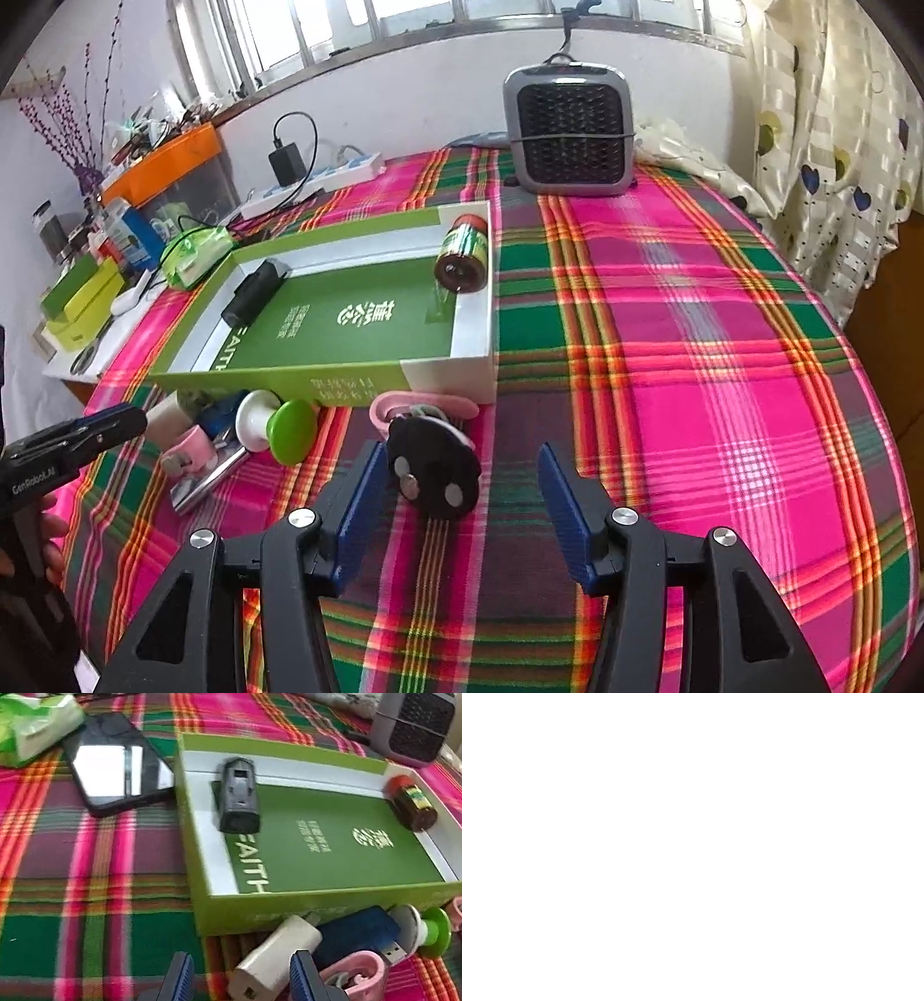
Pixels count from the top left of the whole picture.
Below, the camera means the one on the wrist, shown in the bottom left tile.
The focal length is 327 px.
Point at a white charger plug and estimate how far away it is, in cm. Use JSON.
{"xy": [275, 964], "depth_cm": 13.0}
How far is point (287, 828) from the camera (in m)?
0.230
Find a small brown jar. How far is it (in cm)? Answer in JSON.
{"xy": [412, 802], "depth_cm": 26.6}
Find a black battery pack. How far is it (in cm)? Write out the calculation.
Pixel: (237, 794)
Edges: (219, 795), (256, 795)
Span in the image = 256 − 219 = 37 px
True span ≈ 2.4 cm
Depth = focal length × true span / span in the image = 327 × 2.4 / 37 = 21.2 cm
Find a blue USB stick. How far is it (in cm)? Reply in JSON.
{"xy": [357, 934], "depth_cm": 16.4}
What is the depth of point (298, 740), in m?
0.351
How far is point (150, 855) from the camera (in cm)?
19.8
